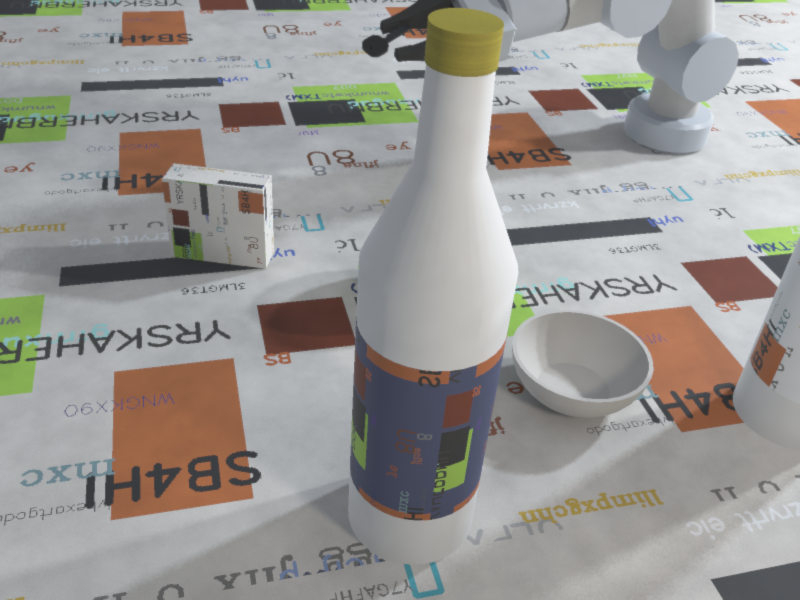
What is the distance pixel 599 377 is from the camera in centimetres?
61.2

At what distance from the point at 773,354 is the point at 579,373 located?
132 millimetres

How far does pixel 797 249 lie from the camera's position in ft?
1.73

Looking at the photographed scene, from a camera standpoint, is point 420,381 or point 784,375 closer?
point 420,381

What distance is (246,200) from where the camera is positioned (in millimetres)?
660

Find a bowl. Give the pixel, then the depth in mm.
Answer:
(581, 362), 622 mm

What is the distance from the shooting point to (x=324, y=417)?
0.57 meters

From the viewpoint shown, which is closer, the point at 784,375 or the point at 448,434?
the point at 448,434

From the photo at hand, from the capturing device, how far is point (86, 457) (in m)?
0.53

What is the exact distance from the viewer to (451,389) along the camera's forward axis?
1.300 ft

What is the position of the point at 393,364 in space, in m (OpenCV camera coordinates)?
(-0.003, 0.030, 0.392)

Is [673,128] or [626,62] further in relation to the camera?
[626,62]

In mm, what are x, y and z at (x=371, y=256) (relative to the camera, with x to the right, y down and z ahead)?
(-13, -20, 380)

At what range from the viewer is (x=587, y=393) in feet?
1.96

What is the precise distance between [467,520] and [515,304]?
243mm

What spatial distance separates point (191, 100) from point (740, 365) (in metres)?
0.65

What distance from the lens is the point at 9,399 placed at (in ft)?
1.84

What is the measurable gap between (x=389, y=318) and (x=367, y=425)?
0.253 feet

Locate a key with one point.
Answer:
[380, 44]
